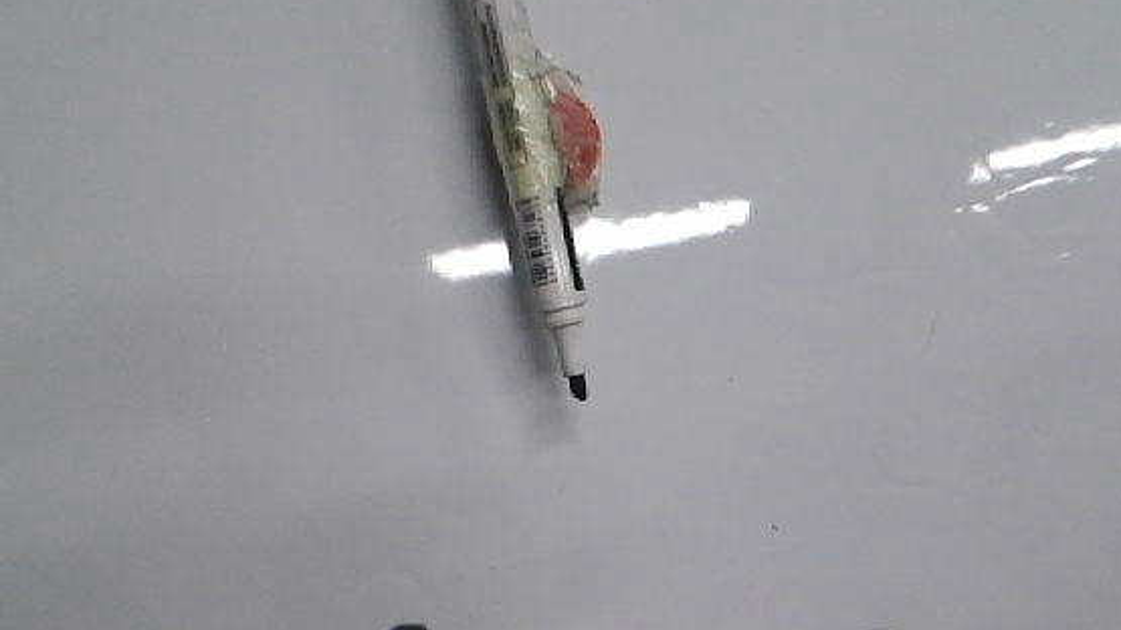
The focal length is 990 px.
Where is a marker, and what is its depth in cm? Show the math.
Location: (514, 67)
Opposite edges: (507, 189), (562, 178)
Span in the image = sqrt((562 - 507)**2 + (189 - 178)**2) = 56 px
Real span ~ 1.5 cm
Distance = focal length * real span / span in the image = 990 * 1.5 / 56 = 26.5 cm
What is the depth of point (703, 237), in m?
0.302
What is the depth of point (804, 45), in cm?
30.5
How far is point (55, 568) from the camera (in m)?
0.268
